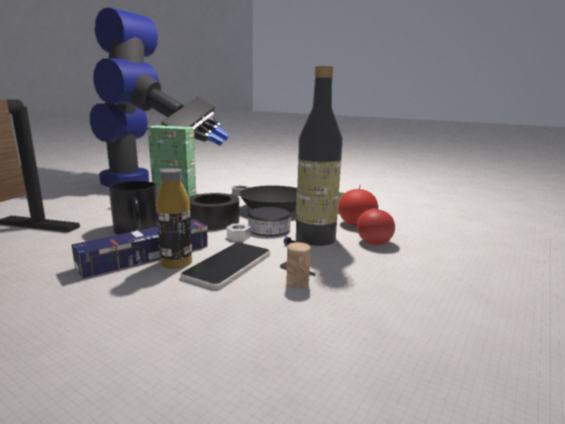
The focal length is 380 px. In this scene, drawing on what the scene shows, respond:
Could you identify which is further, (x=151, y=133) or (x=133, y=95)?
(x=133, y=95)

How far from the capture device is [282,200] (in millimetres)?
928

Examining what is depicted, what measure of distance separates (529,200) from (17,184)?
118.1 centimetres

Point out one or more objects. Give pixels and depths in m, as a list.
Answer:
- box (173, 154): 0.839 m
- nut (238, 232): 0.687 m
- bottle (319, 167): 0.637 m

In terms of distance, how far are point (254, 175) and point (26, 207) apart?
25.16 inches

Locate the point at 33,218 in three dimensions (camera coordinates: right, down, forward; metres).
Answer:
(-0.475, 0.013, 0.727)

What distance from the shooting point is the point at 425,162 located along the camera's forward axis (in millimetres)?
1577

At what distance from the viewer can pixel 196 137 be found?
35.51 inches

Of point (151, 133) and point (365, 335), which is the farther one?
point (151, 133)

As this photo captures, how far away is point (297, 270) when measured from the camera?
519mm

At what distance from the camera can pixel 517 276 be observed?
579mm

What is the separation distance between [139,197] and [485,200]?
2.827ft

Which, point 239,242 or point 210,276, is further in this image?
point 239,242

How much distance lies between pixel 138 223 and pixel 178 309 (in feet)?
0.833

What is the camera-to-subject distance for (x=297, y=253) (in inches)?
20.13

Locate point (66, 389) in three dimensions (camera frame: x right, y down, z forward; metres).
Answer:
(-0.192, 0.158, 0.340)

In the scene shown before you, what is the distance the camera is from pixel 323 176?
0.641m

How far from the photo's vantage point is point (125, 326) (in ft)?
1.422
